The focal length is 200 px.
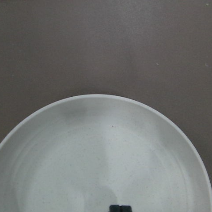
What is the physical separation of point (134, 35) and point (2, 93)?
0.479 feet

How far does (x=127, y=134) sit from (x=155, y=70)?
7.2 cm

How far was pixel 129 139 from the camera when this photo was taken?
20.0 cm

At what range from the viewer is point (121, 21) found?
21.6 centimetres

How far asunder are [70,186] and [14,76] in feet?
0.398

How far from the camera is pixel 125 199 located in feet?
0.639

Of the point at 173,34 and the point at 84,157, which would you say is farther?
the point at 173,34

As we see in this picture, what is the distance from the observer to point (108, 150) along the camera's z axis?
198mm

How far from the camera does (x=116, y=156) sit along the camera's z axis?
0.198 metres

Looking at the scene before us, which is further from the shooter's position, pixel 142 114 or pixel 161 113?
pixel 161 113

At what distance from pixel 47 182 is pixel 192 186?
13.4cm

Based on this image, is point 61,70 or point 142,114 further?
point 61,70

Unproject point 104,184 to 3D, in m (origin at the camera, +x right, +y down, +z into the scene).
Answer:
(-0.001, 0.075, 0.195)

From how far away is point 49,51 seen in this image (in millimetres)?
208

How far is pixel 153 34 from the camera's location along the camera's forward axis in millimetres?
217

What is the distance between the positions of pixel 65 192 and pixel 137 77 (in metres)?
0.132

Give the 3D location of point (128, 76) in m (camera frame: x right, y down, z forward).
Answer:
(0.023, -0.030, 0.211)

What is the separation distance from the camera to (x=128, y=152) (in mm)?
199

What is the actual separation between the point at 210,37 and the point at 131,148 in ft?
0.480

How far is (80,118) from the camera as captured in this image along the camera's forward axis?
193 mm

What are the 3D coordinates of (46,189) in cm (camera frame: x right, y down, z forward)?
(-5.5, 7.7, 18.9)
